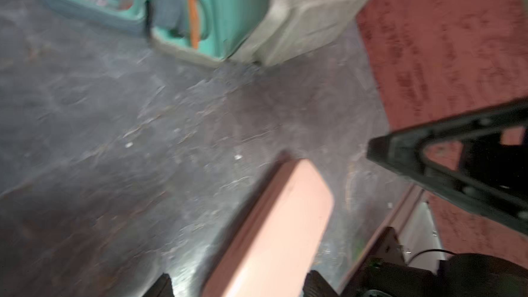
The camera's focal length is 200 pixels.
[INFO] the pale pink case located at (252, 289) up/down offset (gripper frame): 2 inches down
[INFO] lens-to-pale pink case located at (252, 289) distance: 6 inches
